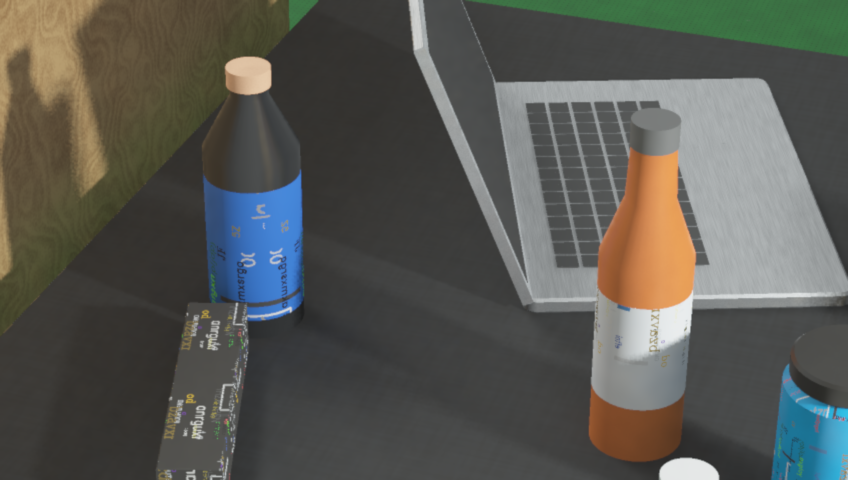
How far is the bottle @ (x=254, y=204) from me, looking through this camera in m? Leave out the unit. 1.45
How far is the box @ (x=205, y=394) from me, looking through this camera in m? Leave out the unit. 1.38
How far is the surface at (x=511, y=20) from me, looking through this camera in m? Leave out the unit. 1.97
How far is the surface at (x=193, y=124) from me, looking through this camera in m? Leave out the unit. 1.91
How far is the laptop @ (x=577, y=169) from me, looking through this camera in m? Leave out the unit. 1.70
